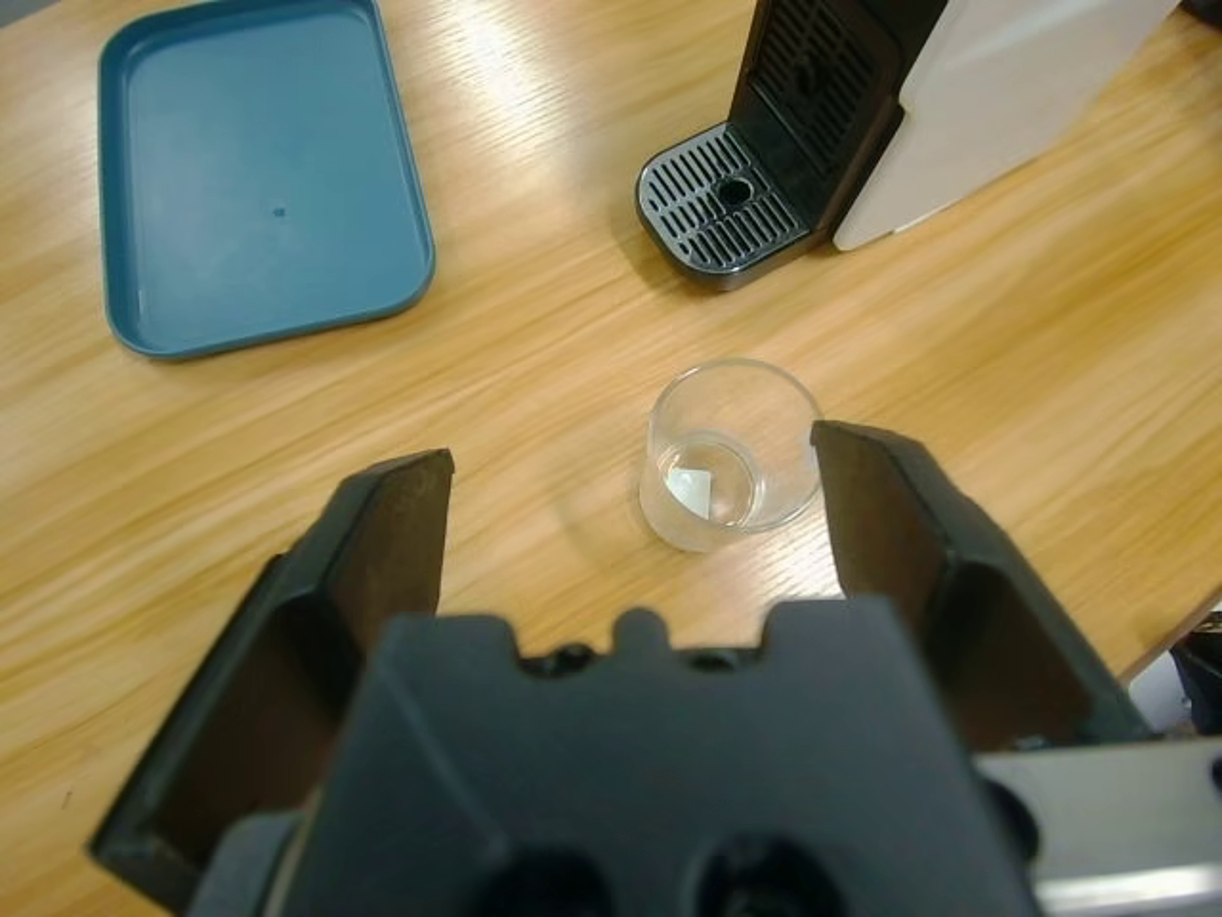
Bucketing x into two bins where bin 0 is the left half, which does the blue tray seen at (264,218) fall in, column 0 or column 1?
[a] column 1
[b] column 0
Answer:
b
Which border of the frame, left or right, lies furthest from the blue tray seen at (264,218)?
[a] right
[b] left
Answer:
a
